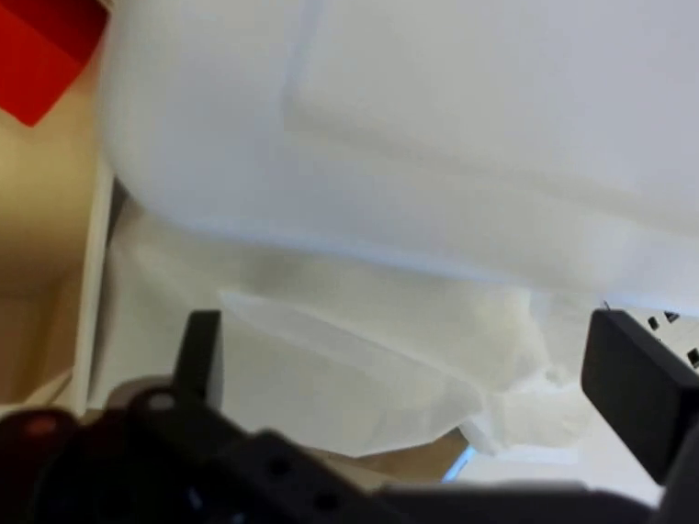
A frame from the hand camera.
Of point (124,286) and point (39,242), the camera is farther from point (39,242).
The range from the camera to point (529,347) is 8.2 inches.
By my estimate, the paper towel @ (325,390) is 7.5 inches from the camera.
Of the pair point (321,415) and point (184,444), the one farther out is point (321,415).
Measured from the camera, point (540,396) is 8.8 inches away.
The z-distance from the camera to point (304,506) is 3.3 inches.
